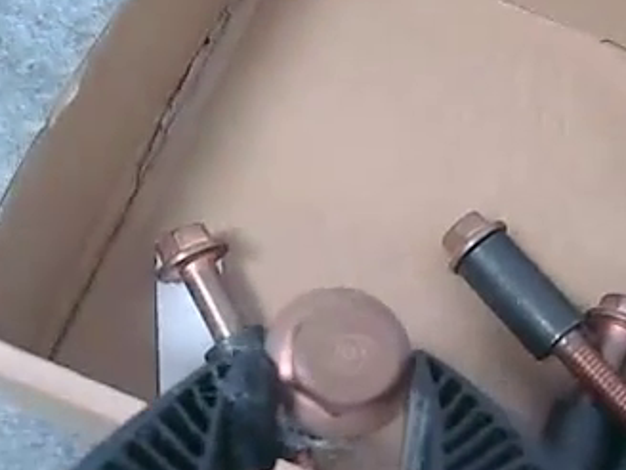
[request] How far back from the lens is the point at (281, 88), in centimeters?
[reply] Looks like 27.5cm.
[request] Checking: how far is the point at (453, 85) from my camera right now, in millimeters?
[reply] It's about 285mm away.
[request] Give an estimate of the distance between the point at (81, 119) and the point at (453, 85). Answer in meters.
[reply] approx 0.132m
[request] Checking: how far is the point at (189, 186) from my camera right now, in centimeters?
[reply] It's about 25.9cm away.
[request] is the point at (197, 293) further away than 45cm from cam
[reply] No.
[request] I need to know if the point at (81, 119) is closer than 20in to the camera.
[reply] Yes.
